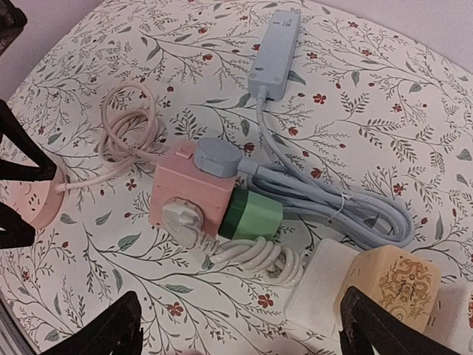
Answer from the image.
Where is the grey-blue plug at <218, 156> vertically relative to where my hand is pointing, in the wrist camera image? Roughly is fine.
up by 23 mm
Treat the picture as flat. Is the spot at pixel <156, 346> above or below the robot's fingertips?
below
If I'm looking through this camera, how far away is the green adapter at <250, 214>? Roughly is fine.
approximately 195 mm
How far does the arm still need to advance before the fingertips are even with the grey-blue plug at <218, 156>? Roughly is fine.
approximately 111 mm
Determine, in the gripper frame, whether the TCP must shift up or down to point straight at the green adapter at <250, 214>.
down
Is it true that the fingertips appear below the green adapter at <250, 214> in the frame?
yes
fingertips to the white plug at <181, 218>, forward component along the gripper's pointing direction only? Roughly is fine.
approximately 82 mm
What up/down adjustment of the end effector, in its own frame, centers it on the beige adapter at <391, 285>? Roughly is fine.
down by 29 mm
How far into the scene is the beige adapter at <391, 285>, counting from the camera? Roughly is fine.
approximately 128 mm
